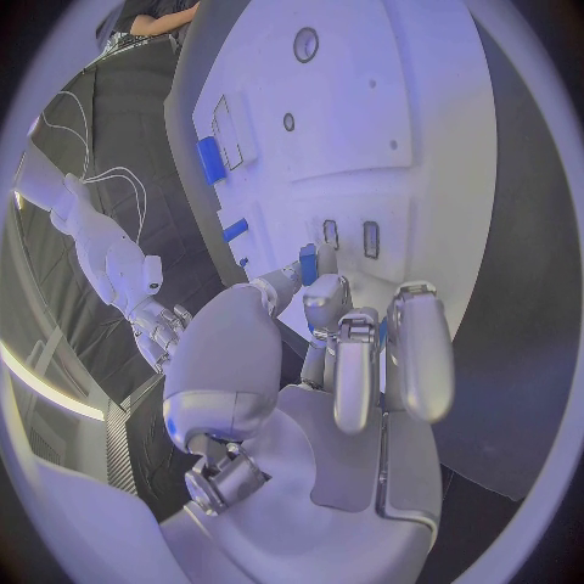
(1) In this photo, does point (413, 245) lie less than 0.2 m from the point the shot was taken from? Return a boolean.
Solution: True
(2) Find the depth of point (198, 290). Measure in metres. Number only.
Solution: 1.130
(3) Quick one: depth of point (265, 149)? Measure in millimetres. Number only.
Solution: 146
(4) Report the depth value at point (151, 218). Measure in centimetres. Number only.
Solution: 69.1
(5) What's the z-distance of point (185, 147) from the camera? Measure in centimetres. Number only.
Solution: 31.7
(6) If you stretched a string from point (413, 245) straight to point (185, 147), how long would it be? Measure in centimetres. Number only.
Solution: 51.9
